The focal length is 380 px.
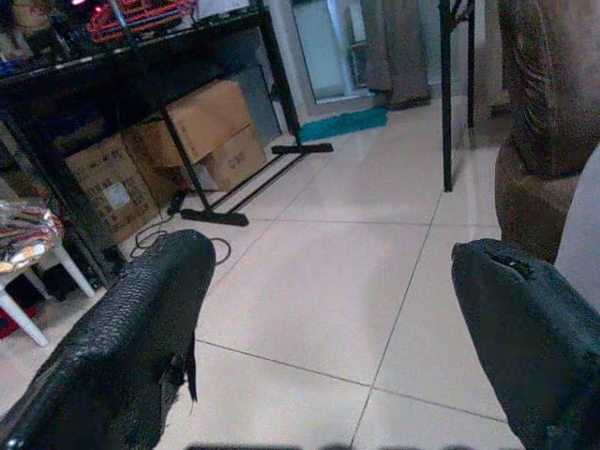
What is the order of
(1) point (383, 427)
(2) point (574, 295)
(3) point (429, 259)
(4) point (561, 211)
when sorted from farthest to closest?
1. (3) point (429, 259)
2. (1) point (383, 427)
3. (4) point (561, 211)
4. (2) point (574, 295)

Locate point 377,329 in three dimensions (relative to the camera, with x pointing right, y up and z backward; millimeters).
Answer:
(154, -225, -830)

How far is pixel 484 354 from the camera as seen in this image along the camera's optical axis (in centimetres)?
8.9

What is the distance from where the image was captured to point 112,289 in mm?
68

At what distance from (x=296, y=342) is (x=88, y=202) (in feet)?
2.518

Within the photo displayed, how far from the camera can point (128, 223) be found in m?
1.539

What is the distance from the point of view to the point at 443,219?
109.2cm

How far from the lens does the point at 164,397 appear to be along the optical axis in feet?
0.231

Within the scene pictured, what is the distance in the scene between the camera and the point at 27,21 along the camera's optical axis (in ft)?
4.639

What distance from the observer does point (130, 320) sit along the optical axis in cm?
6.1

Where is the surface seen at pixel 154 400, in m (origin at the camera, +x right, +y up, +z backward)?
(-0.027, -0.031, -0.067)

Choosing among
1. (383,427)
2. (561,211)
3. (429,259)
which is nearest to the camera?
(561,211)

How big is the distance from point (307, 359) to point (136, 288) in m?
0.795

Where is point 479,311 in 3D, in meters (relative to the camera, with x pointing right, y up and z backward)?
(0.040, -0.020, -0.088)

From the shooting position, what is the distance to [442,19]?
0.966 meters

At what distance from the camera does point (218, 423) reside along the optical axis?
73.9cm

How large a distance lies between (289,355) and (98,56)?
1.042 metres

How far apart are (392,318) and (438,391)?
0.626ft

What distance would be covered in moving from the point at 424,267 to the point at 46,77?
1.120 m

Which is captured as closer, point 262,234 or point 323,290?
point 323,290

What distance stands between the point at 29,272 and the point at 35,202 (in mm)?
303

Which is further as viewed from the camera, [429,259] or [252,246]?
[252,246]

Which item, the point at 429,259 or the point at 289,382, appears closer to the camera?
the point at 289,382
